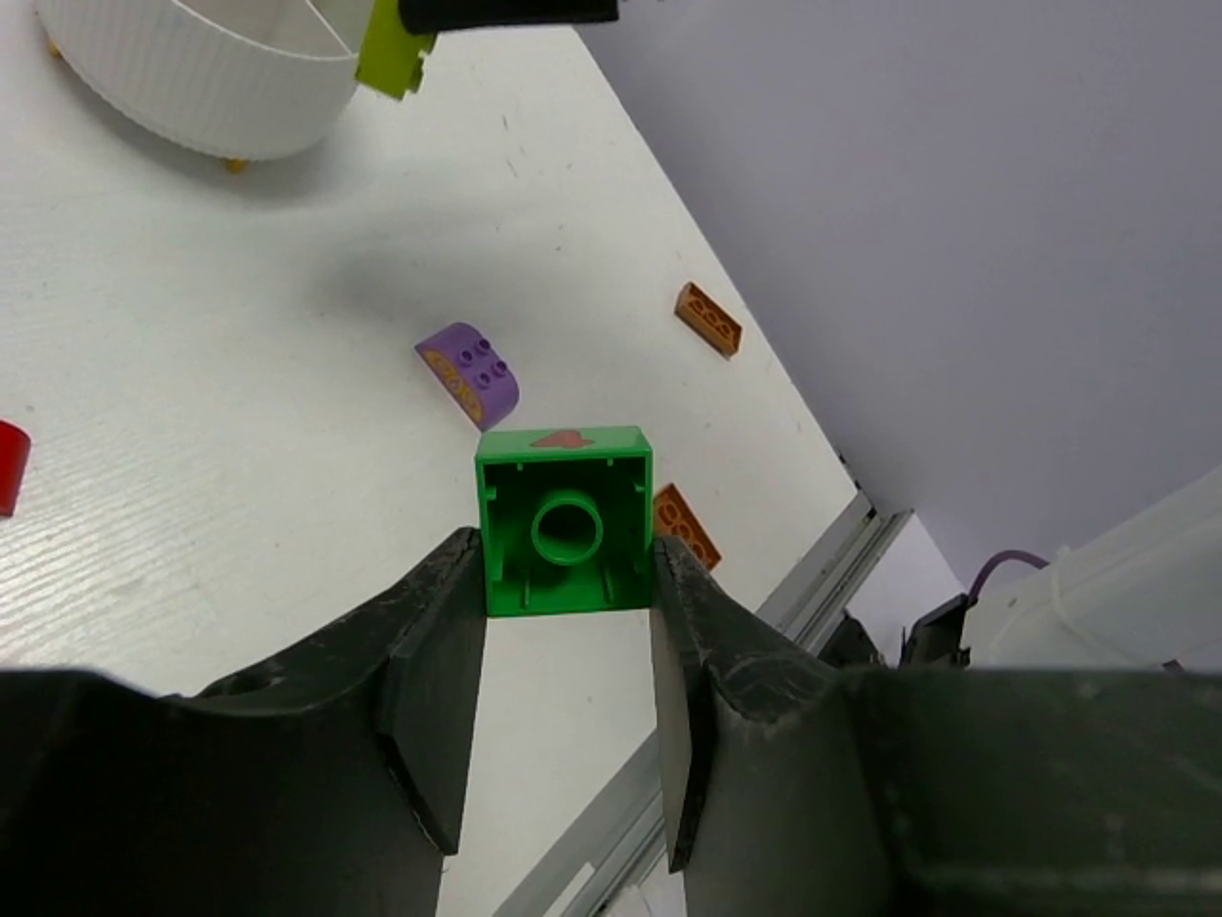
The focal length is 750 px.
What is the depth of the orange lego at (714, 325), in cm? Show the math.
Physical size ≈ 6.5 cm
Opposite edges: (680, 295), (737, 345)
Size in the image = sqrt((737 - 680)^2 + (345 - 295)^2) = 76 px
Distance from the camera = focal length * physical size / size in the image = 750 * 6.5 / 76 = 64.1 cm
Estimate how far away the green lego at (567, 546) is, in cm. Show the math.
Physical size ≈ 3.6 cm
Opposite edges: (562, 431), (570, 612)
Size in the image = sqrt((570 - 562)^2 + (612 - 431)^2) = 181 px
Distance from the camera = focal length * physical size / size in the image = 750 * 3.6 / 181 = 14.9 cm
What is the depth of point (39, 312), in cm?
31.5
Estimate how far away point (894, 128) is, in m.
0.613
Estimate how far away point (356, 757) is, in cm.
6.7
